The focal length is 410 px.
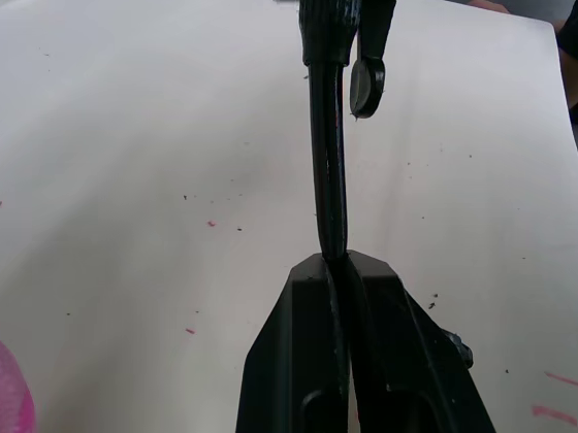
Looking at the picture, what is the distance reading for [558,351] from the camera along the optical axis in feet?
0.661

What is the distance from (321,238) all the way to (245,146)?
0.209 m

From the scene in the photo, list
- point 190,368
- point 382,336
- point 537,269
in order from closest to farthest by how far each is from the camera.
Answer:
point 382,336 → point 190,368 → point 537,269

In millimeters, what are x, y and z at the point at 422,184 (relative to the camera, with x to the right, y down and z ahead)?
(92, -23, 277)

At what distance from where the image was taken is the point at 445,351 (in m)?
0.064

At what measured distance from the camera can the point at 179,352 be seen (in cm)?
18.6

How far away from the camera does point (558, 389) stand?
0.617ft

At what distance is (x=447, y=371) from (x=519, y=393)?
0.162m

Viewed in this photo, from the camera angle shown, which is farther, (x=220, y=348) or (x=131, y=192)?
(x=131, y=192)

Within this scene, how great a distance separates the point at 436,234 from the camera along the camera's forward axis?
0.812 ft

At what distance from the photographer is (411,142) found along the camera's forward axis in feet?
1.006

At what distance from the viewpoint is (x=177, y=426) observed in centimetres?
16.6

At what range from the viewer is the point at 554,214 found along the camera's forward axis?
26.8 cm

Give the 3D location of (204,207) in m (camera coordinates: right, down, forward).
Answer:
(-0.051, -0.005, 0.247)

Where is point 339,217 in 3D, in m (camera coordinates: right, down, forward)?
(0.011, 0.000, 0.088)

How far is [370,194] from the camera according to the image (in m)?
0.266

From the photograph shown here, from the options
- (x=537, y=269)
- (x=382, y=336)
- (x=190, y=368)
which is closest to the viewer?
(x=382, y=336)

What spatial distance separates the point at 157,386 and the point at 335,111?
0.149 m

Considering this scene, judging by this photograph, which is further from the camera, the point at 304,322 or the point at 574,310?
the point at 574,310

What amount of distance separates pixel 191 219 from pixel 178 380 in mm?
95

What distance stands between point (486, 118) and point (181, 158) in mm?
252

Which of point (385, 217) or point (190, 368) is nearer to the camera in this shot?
point (190, 368)
